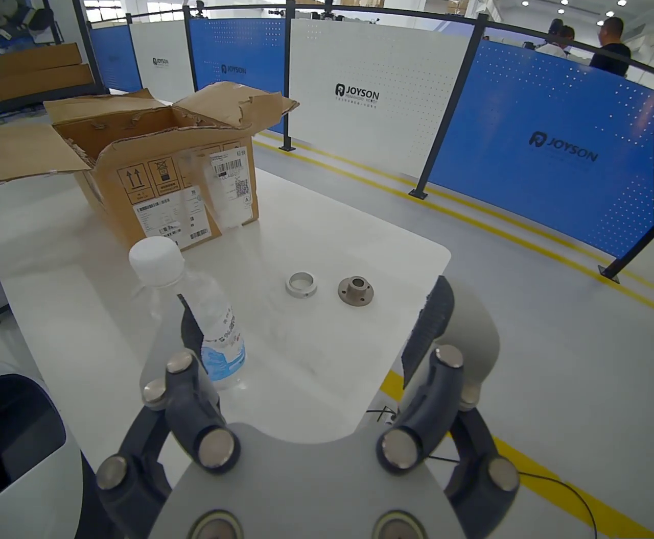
does the grey metal flange near x=355, y=292 sit further than 9.6 inches away from the lens Yes.
Camera distance of point x=309, y=415 in inches? 10.1 inches.
Work out how far point x=134, y=53 is from the camera's viewpoint. Measure in inches. 102.9 inches.
how much farther is point x=123, y=57 compared to point x=439, y=411
Measure in inches. 103.8 inches.
What's the distance to point x=232, y=112 from the camera position in inches? 17.1 inches.
